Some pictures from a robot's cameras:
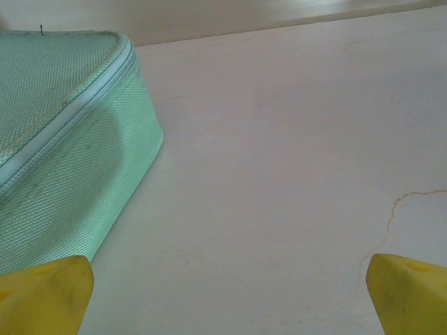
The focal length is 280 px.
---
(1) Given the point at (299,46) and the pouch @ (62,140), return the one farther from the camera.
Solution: The point at (299,46)
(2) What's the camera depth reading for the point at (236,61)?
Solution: Approx. 32.6cm
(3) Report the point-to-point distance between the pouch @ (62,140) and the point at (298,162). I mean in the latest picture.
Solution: Approx. 15.7cm
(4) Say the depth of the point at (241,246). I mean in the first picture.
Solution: Approx. 17.0cm
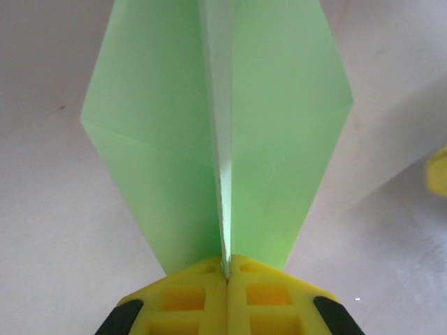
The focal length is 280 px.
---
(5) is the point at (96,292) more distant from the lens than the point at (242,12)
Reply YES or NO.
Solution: YES
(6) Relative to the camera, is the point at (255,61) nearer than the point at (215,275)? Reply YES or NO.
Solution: NO
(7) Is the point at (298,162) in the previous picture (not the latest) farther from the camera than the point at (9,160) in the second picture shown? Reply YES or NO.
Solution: YES
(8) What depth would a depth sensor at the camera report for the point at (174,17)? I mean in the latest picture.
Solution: Approx. 10.0cm
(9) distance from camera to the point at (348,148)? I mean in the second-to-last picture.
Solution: Approx. 21.6cm
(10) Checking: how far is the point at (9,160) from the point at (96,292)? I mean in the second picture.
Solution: Approx. 7.1cm
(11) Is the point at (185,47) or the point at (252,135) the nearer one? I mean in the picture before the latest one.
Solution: The point at (252,135)
